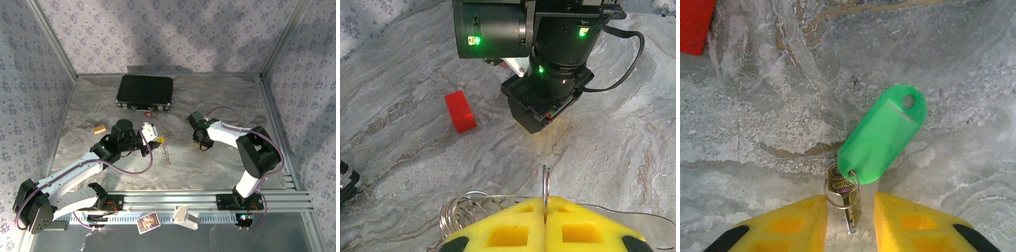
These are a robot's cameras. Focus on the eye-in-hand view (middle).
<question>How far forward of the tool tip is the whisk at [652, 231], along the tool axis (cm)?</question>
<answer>11.6 cm.</answer>
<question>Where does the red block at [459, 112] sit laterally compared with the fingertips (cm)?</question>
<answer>About 12.2 cm to the left, I think.</answer>
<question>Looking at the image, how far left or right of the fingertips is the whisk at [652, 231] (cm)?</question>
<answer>It's 11.8 cm to the right.</answer>
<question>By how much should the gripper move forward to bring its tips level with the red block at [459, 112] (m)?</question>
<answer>The red block at [459, 112] is 0.259 m ahead.</answer>
